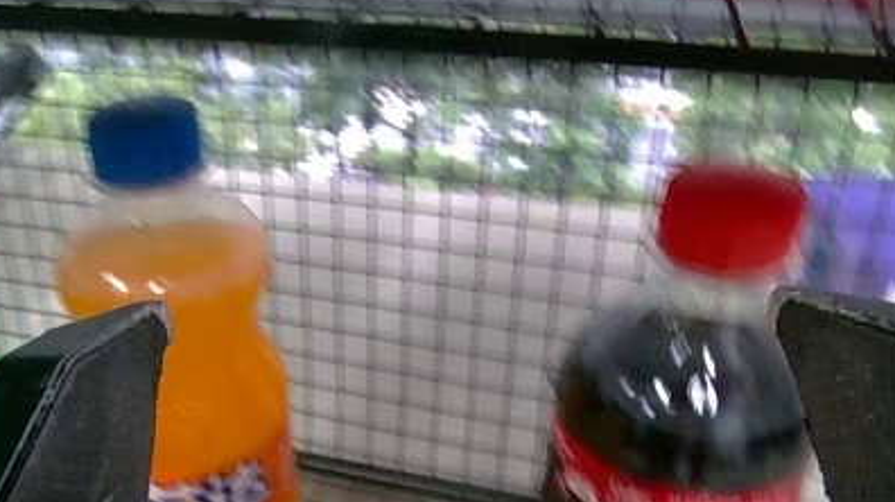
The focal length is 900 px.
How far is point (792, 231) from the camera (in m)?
0.195
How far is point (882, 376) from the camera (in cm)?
8.3
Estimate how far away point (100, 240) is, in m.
0.247
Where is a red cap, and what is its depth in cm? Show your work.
Position in the image: (731, 222)
Endpoints: (661, 211), (799, 231)
Apparent size = √((799 − 661)² + (231 − 211)²) = 139 px
True size ≈ 3.0 cm
Depth = focal length × true size / apparent size = 900 × 3.0 / 139 = 19.4 cm
